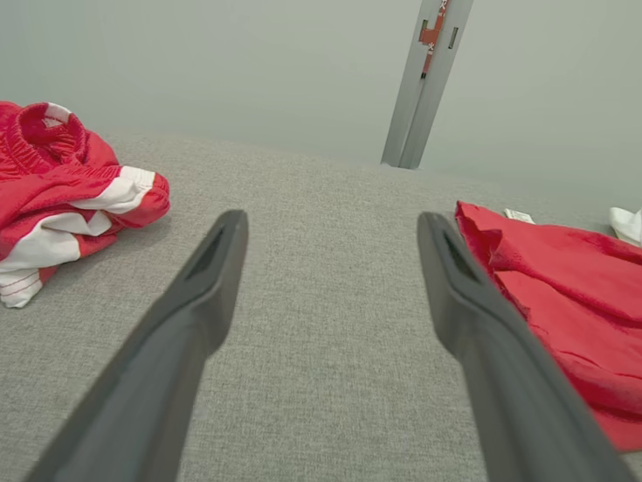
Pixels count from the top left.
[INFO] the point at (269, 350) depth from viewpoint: 9.6 inches
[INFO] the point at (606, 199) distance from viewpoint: 32.8 inches
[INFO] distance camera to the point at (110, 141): 17.0 inches
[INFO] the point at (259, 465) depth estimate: 7.8 inches
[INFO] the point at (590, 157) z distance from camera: 31.0 inches
